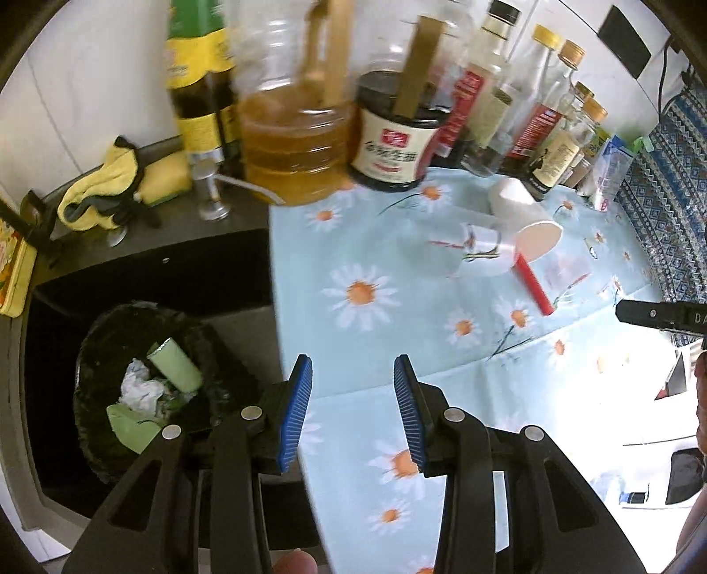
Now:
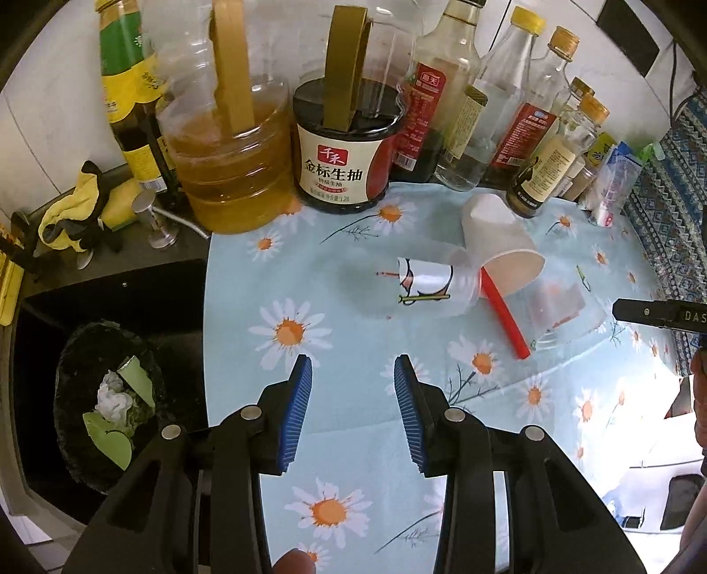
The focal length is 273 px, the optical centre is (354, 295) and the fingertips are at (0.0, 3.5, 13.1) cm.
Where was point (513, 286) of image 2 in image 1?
[536, 254]
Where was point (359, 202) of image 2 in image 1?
[408, 181]
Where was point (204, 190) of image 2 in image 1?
[278, 159]
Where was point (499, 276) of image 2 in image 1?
[525, 245]
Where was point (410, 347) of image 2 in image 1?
[462, 304]
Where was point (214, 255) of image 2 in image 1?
[278, 225]
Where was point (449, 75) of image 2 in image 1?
[485, 79]
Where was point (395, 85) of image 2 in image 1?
[438, 83]
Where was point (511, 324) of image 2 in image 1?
[536, 286]
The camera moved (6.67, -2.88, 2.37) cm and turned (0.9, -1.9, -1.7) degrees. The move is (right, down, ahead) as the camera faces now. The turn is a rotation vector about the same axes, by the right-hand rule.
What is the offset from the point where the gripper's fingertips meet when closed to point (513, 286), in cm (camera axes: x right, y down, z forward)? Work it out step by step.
In image 1: (536, 254)
Lens distortion: too large to triangulate
Depth by eye ≈ 23.5 cm
Right of the camera ≈ 15.5 cm
Down from the camera ≈ -0.8 cm
Offset = (right, down, depth) − fingertips = (15.5, -0.8, 23.5) − (0.0, 3.5, 13.1) = (15.5, -4.3, 10.4) cm
Between the fingers? no
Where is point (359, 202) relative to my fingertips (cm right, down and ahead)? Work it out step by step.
In image 1: (408, 181)
Lens distortion: too large to triangulate
Depth by eye ≈ 25.7 cm
Right of the camera ≈ 0.5 cm
Down from the camera ≈ -9.2 cm
Offset = (right, down, depth) − fingertips = (0.5, -9.2, 25.7) − (0.0, 3.5, 13.1) = (0.5, -12.7, 12.6) cm
Between the fingers? no
